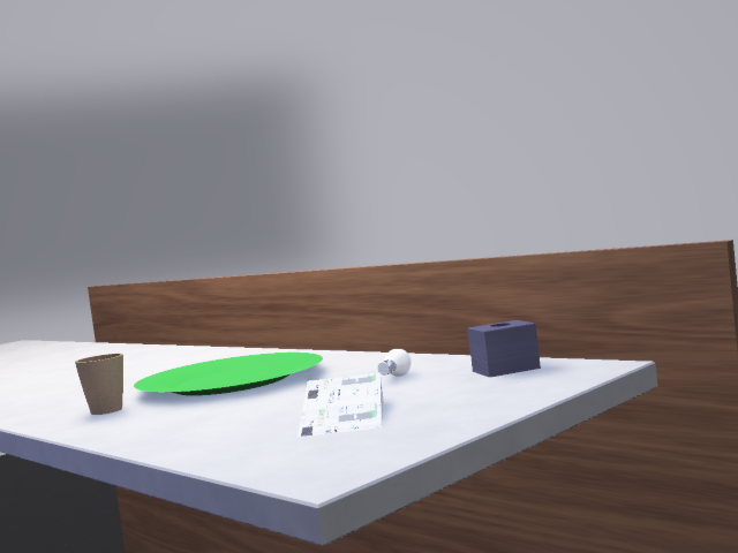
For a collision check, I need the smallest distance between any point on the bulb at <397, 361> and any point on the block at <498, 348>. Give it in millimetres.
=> 75 millimetres
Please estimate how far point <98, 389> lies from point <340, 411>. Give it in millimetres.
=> 350 millimetres
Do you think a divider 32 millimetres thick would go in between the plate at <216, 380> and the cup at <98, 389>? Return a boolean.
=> false
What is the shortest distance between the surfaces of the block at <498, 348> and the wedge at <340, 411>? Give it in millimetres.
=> 133 millimetres
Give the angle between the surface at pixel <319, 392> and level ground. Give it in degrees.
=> 14 deg
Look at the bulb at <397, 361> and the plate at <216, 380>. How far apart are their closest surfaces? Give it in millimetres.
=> 103 millimetres
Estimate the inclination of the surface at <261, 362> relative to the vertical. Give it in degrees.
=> 76 deg
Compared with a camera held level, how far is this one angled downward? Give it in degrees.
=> 3 deg
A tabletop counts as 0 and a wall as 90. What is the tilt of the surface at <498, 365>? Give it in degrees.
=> 90 deg
